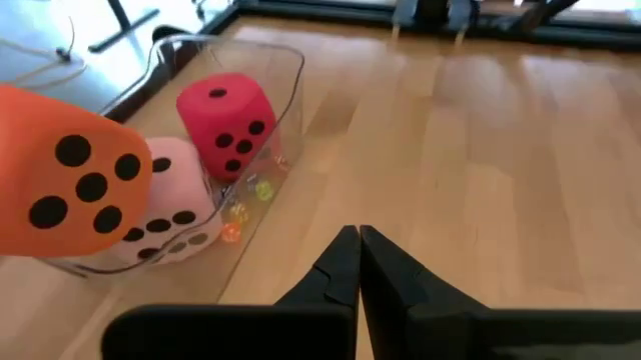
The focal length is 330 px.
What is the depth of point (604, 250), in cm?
30.5
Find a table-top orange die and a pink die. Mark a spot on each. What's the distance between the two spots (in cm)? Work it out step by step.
Table-top orange die: at (92, 149), depth: about 18.1 cm
Pink die: at (225, 111), depth: about 29.8 cm
Gap in the image plane: about 6.2 cm
Depth gap = 29.8 - 18.1 = 11.7 cm
Straight-line distance = sqrt(gap in the image plane^2 + depth gap^2) = sqrt(6.2^2 + 11.7^2) = 13.2 cm
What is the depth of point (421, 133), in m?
0.421
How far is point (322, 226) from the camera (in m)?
0.332
